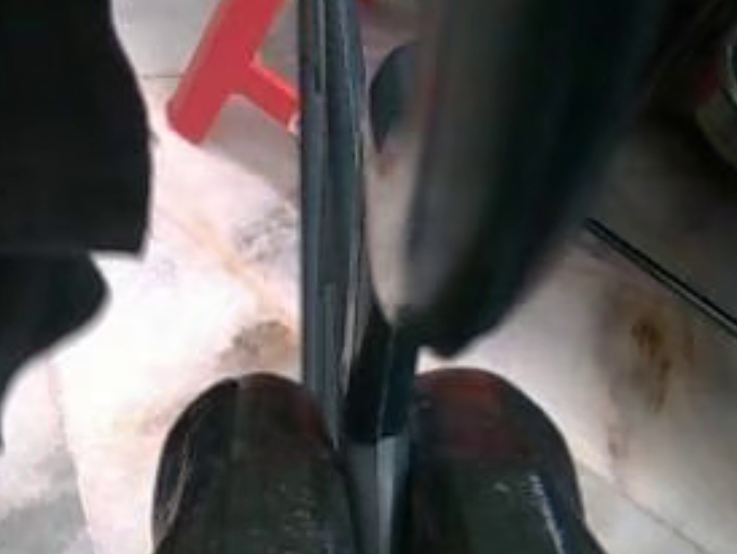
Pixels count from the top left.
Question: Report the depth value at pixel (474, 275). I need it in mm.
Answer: Roughly 70 millimeters.

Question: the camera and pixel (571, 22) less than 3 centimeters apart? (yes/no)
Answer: no

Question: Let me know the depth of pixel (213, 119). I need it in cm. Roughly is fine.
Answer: I'd say 110 centimeters.

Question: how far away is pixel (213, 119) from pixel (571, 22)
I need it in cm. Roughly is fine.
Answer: Roughly 106 centimeters in a straight line.

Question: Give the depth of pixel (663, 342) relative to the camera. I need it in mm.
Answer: Around 1182 millimeters.

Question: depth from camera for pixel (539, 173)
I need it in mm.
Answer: I'd estimate 68 millimeters.

